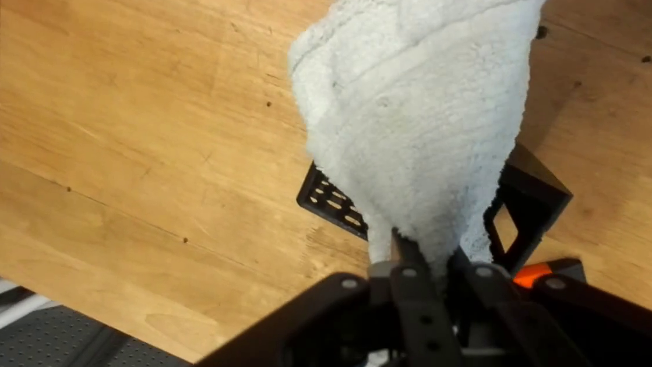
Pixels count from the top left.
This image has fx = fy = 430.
The direct distance between the surface at 383,270 and the surface at 433,166 works out to 37 millimeters.
Looking through the camera, the surface at 341,245 is about 407 millimeters away.
Of the surface at 612,90 and the surface at 120,99, the one nearer the lens is the surface at 612,90.
In this image, the depth of the surface at 383,270 is roughly 139 millimeters.
Measured from the camera, the farther of the surface at 246,26 and the surface at 489,35 is the surface at 246,26.
